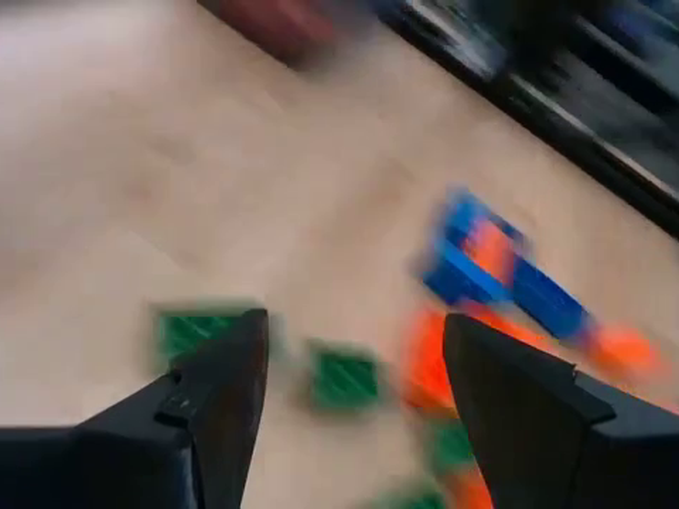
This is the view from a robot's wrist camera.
Trimming the image from the bottom edge upward, which of the orange block at x=427, y=395 or the blue block at x=546, y=303 stays visible longer? the blue block
Would packing the blue block at x=546, y=303 away shrink the tally of items left of the gripper in the camera's view? no
Moving a pointer rightward across the image, is the blue block at x=546, y=303 reached after the orange block at x=427, y=395? yes
A stop to keep the orange block at x=427, y=395 from being shoved away by the gripper should go on which side of the orange block at x=427, y=395, right or left, in the camera's view? right
